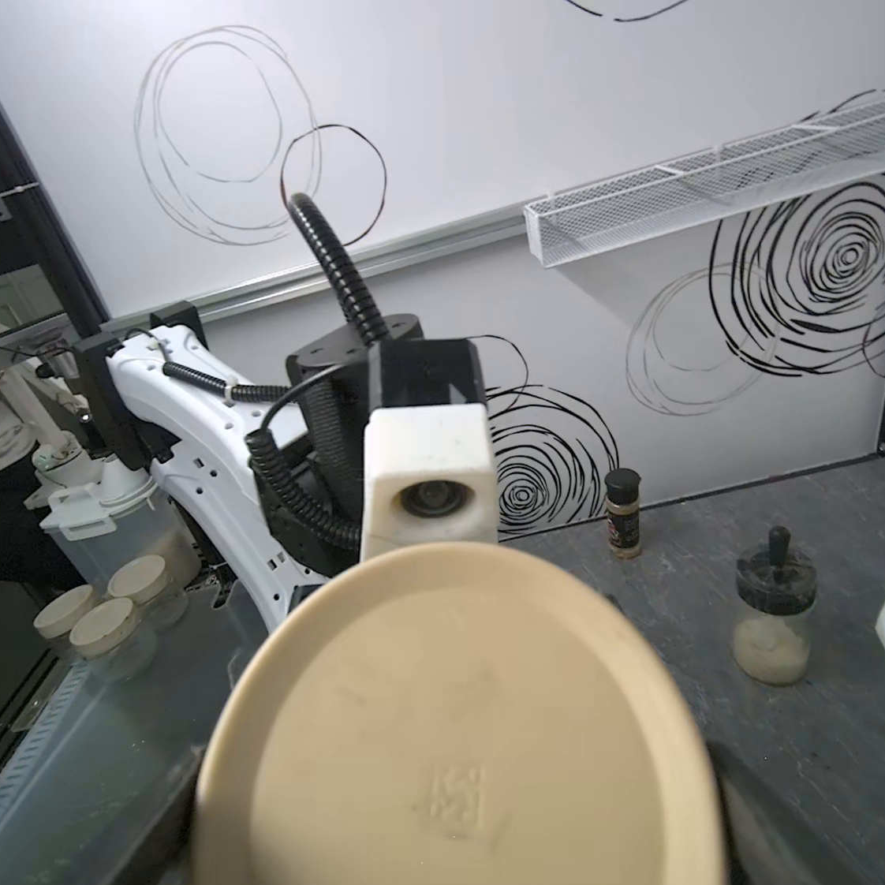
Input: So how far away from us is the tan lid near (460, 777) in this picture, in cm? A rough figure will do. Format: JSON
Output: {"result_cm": 7}
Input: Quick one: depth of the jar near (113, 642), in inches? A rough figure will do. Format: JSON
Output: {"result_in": 27}
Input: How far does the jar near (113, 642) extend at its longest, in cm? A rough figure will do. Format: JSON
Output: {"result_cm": 10}
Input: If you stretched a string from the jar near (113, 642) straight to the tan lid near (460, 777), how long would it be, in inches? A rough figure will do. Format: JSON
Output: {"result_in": 30}
